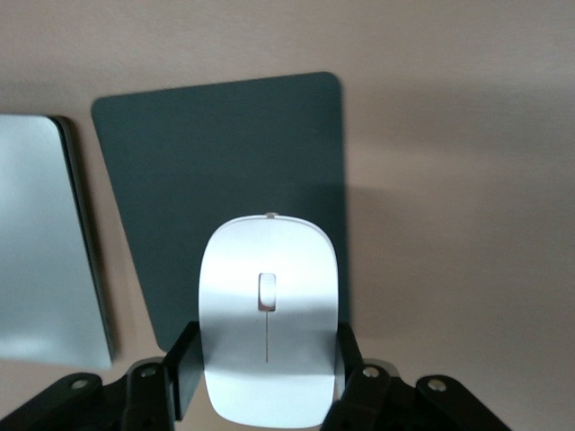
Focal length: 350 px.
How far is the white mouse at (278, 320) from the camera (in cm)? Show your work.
Actual size ≈ 5.5 cm
Endpoints: (199, 320), (337, 320)
Size in the image = 337 − 199 = 138 px
Distance from the camera = focal length × actual size / size in the image = 350 × 5.5 / 138 = 13.9 cm
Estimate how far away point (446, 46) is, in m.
0.187
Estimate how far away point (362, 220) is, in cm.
22.8
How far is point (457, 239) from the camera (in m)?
0.225
